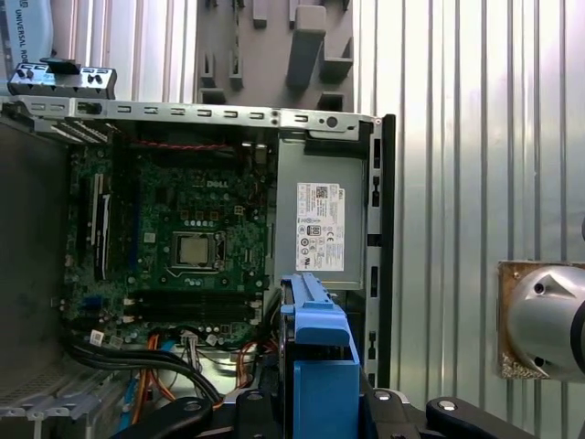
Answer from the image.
Question: width of the white sticker at (320,200)? Give it in cm. Roughly is fine. Digits only.
Answer: 4

Question: Looking at this picture, how long is the white sticker at (320,200)? Give it in cm. Roughly is fine. Digits only.
Answer: 8

Question: What is the direct line distance between the rounded grey housing at (545,324) and the white sticker at (320,200)? Give it in cm. Roughly is fine. Digits only.
Answer: 33

